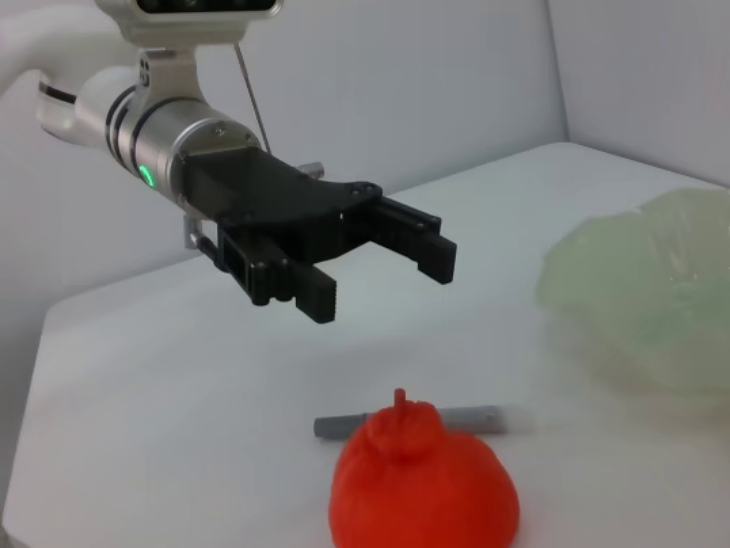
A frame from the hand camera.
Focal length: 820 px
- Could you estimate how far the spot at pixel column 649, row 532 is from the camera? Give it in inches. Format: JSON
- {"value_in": 14.2}
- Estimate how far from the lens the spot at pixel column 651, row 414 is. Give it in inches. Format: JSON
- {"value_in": 17.2}
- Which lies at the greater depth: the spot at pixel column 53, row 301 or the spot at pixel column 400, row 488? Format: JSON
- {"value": "spot at pixel column 53, row 301"}
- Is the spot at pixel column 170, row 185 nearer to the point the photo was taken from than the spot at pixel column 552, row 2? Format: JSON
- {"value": true}
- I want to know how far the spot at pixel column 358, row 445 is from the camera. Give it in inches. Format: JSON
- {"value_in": 14.6}
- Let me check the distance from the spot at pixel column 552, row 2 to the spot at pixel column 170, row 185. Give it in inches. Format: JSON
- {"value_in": 24.7}
